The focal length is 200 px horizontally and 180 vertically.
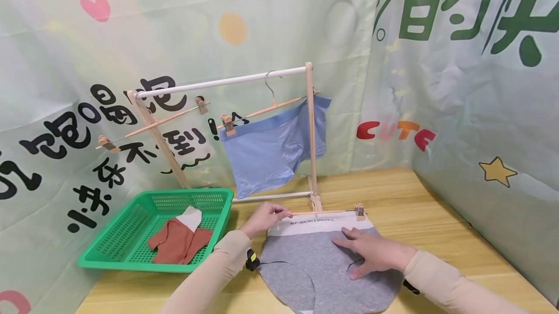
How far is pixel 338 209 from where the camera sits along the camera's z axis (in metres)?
0.637

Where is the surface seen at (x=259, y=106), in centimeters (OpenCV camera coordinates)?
(-4.8, -16.4, 59.9)

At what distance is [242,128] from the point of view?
1.583 feet

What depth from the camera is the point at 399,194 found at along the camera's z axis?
26.11 inches

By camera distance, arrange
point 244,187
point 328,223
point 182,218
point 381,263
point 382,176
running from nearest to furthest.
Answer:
point 381,263 → point 244,187 → point 328,223 → point 182,218 → point 382,176

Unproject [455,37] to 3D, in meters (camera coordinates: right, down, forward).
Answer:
(0.390, -0.289, 0.444)

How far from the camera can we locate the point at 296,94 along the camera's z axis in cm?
58.2

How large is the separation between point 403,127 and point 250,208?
1.954ft

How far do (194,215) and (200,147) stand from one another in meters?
0.253

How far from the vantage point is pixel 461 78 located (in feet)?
1.542

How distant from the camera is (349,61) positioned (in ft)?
1.690

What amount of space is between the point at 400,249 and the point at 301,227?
270 millimetres

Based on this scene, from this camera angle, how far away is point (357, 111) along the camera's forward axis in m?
0.613

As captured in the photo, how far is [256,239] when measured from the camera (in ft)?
1.940

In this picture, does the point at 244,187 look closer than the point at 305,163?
Yes

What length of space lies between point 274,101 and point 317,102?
0.486ft

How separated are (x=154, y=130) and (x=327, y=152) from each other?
0.541 meters

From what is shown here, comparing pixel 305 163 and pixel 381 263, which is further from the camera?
pixel 305 163

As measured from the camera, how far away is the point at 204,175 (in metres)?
0.792

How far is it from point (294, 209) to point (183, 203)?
402mm

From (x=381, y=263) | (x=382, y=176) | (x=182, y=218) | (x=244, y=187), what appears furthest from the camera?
(x=382, y=176)

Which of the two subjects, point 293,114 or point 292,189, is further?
point 292,189

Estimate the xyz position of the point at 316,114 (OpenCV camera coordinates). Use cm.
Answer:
(12.2, -14.0, 61.2)
